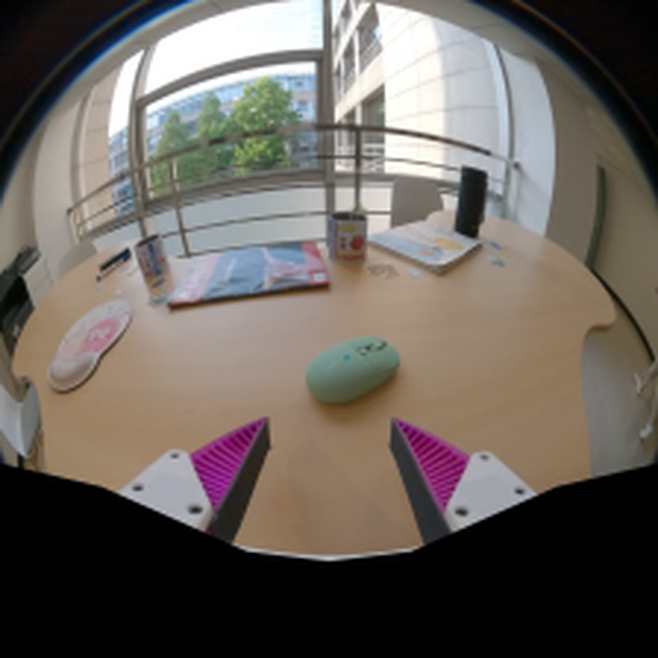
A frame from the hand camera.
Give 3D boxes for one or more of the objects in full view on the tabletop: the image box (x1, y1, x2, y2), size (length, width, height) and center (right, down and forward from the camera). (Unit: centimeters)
- green computer mouse: [306, 335, 400, 402]; [8.7, 5.0, 3.4]; [2.4, 4.3, 24.7] cm

